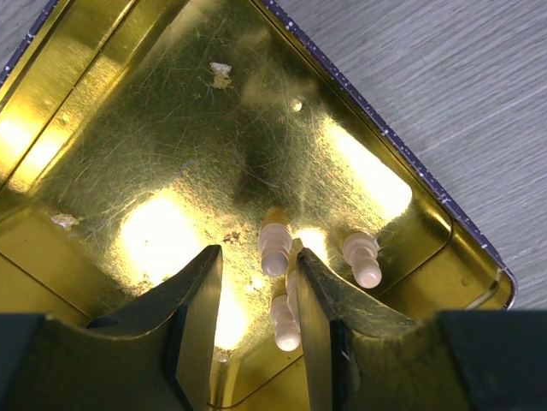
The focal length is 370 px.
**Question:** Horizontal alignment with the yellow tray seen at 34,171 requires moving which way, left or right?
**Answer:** left

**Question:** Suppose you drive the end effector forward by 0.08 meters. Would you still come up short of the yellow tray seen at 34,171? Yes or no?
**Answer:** no

